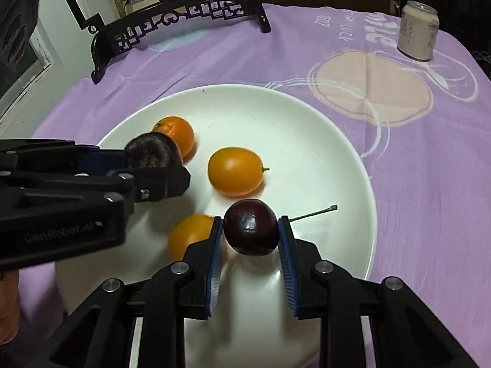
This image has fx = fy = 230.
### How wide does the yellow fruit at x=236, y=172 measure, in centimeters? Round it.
That'd be about 4 cm.

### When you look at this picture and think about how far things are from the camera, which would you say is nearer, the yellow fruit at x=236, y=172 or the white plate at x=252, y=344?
Looks like the white plate.

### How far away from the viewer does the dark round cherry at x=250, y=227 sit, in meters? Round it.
I'd say 0.11 m.

